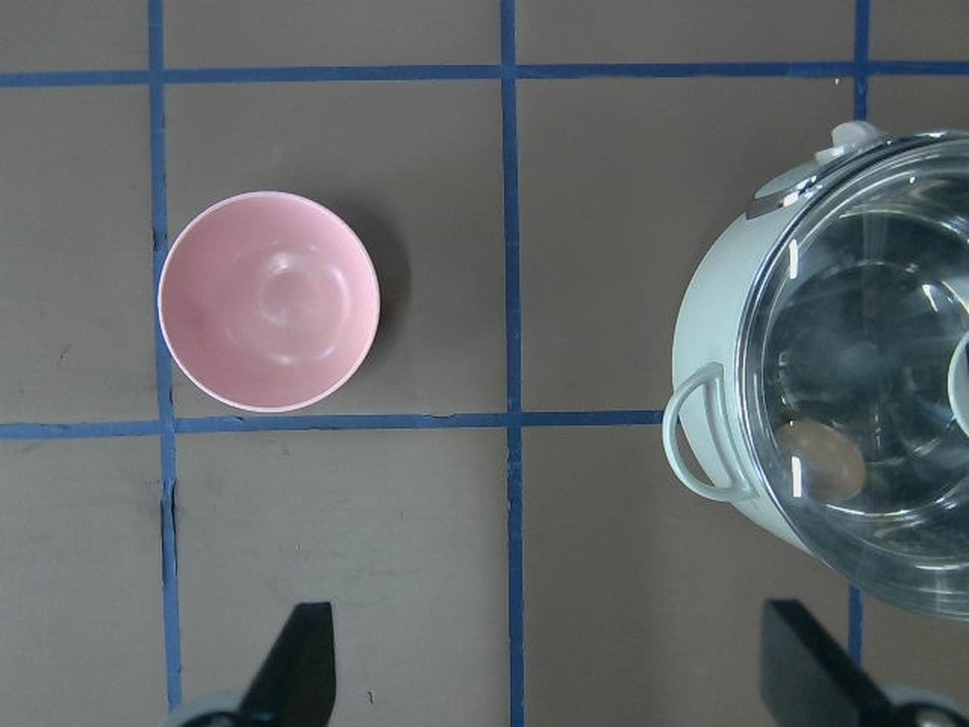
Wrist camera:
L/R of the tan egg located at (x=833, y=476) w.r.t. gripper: right
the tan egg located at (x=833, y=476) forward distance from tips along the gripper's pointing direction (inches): 10.1
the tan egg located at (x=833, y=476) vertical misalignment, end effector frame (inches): 1.4 down
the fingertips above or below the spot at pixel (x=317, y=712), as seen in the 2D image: above
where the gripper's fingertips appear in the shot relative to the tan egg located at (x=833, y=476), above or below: below
